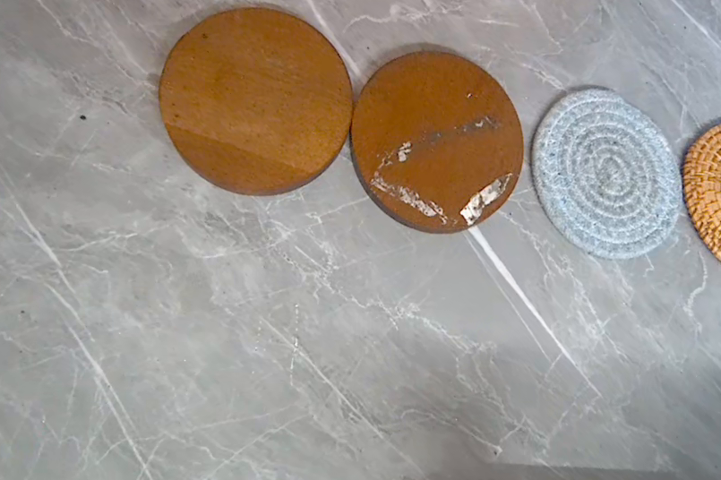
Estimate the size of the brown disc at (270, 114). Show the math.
Real span ≈ 10.9 cm
Edges: (188, 32), (324, 168)
Apparent span = √((324 − 188)² + (168 − 32)²) = 192 px
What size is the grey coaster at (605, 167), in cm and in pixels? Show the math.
Real span ≈ 10.8 cm
Edges: (565, 96), (644, 253)
Apparent span = √((644 − 565)² + (253 − 96)²) = 176 px
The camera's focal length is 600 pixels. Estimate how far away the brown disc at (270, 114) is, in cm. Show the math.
Depth = focal length × real span / apparent span = 600 × 10.9 / 192 = 34.1 cm
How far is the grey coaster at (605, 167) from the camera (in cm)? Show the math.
Depth = focal length × real span / apparent span = 600 × 10.8 / 176 = 36.8 cm
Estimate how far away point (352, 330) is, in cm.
33.9
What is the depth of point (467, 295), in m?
0.36
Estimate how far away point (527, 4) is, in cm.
42.4
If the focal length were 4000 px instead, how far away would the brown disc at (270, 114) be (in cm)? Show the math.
Depth = focal length × real span / apparent span = 4000 × 10.9 / 192 = 227.1 cm
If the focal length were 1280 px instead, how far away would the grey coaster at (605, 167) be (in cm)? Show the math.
Depth = focal length × real span / apparent span = 1280 × 10.8 / 176 = 78.5 cm
